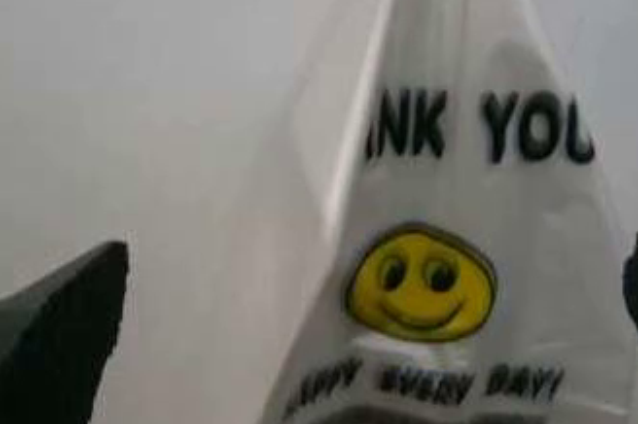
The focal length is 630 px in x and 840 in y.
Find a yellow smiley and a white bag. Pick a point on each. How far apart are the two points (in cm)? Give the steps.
Yellow smiley: pixel (423, 284), depth ≈ 44.6 cm
White bag: pixel (448, 405), depth ≈ 45.6 cm
Gap across the image ≈ 6.9 cm
Depth gap = 45.6 - 44.6 = 1.0 cm
Straight-line distance = √(gap across the image² + depth gap²) = √(6.9² + 1.0²) = 7.0 cm
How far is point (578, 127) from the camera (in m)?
0.41
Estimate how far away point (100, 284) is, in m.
0.11
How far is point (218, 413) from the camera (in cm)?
43.7
